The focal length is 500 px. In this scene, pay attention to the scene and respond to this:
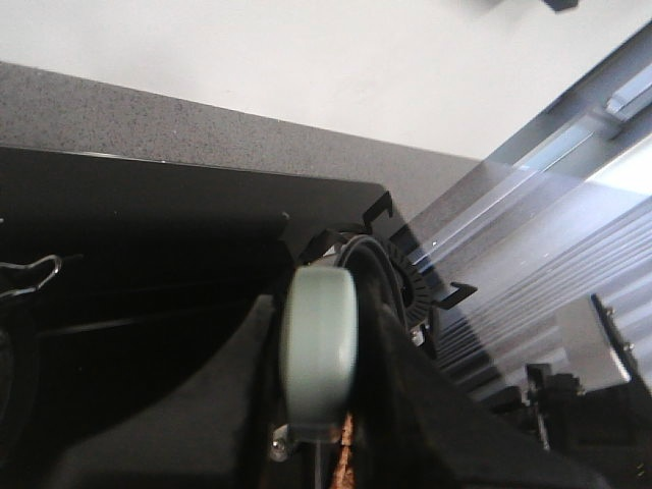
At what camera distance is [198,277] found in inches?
16.42

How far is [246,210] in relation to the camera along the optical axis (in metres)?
0.520

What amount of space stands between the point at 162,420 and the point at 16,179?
37.9 cm

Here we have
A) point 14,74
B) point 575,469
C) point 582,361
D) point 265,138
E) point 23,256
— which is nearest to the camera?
point 575,469

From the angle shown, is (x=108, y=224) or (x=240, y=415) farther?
(x=108, y=224)

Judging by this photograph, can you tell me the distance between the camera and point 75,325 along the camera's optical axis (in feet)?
1.077

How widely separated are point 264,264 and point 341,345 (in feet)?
1.274

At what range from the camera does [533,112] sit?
0.989 metres

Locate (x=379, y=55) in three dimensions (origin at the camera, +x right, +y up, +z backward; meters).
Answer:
(0.068, 0.214, -0.643)

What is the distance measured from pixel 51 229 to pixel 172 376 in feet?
0.456

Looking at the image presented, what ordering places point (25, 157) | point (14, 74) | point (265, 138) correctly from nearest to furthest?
1. point (25, 157)
2. point (14, 74)
3. point (265, 138)

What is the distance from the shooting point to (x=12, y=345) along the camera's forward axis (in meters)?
0.288

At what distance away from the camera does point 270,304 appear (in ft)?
0.398

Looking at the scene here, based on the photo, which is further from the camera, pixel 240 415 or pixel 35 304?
pixel 35 304

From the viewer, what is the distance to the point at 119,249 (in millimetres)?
389

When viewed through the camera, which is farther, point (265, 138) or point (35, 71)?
point (265, 138)

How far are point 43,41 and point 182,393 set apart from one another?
1.523 ft

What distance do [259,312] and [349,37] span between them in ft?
1.752

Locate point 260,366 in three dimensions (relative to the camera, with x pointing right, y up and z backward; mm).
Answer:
(-12, -25, -88)

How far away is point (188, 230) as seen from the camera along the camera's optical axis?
449mm

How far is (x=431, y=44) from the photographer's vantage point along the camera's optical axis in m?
0.669

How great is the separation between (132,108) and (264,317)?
1.509 ft

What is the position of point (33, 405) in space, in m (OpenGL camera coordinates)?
(-0.164, -0.103, -0.281)
